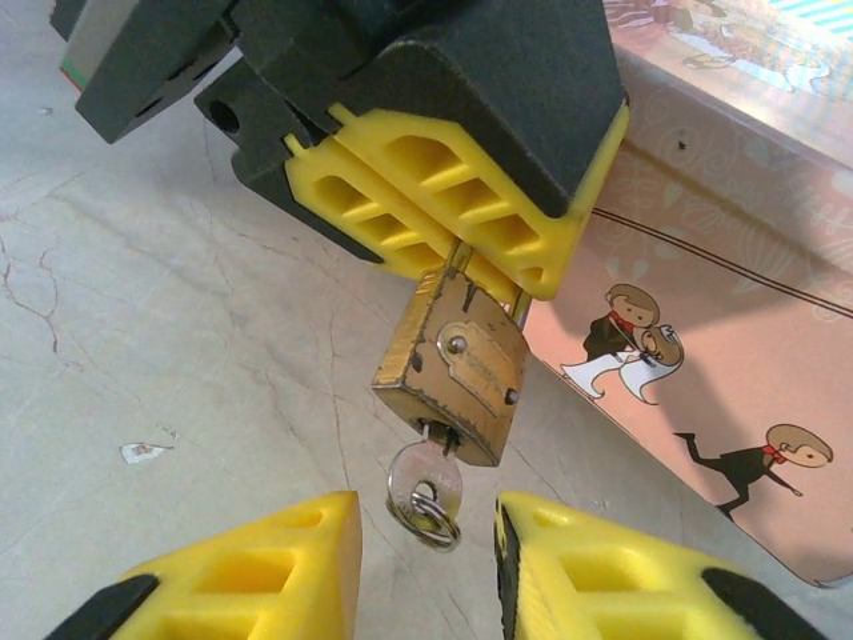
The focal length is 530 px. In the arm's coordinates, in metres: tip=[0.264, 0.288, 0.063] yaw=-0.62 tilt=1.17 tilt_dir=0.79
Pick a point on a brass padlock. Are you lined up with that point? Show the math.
Brass padlock: at (451, 370)
Where the gripper would land if it went straight down: (428, 519)
Gap right in the image: about -0.002 m
Gap up in the image: about 0.020 m
Image right, in the arm's axes = (cos(yaw), sin(yaw)) = (cos(-0.62), sin(-0.62)) = (0.814, -0.581)
Image up, in the arm's axes = (-sin(yaw), cos(yaw)) = (0.581, 0.814)
Move = gap right * image right + gap up * image up = -0.002 * (0.814, -0.581) + 0.020 * (0.581, 0.814) = (0.010, 0.017) m
Goal = tip + move = (0.264, 0.288) + (0.010, 0.017) = (0.274, 0.305) m
Length of the move = sqrt(0.010^2 + 0.017^2) = 0.01972 m
Lined up (within 0.02 m)? 0.01972 < 0.02, so yes
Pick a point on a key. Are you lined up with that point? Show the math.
Key: at (424, 476)
Where the gripper would land if it went straight down: (428, 519)
Gap right in the image: about -0.003 m
Gap up in the image: about 0.005 m
Image right, in the arm's axes = (cos(yaw), sin(yaw)) = (cos(-0.62), sin(-0.62)) = (0.814, -0.581)
Image up, in the arm's axes = (-sin(yaw), cos(yaw)) = (0.581, 0.814)
Move = gap right * image right + gap up * image up = -0.003 * (0.814, -0.581) + 0.005 * (0.581, 0.814) = (0.000, 0.006) m
Goal = tip + move = (0.264, 0.288) + (0.000, 0.006) = (0.264, 0.294) m
Length of the move = sqrt(0.000^2 + 0.006^2) = 0.006 m
Lined up (within 0.02 m)? 0.006 < 0.02, so yes
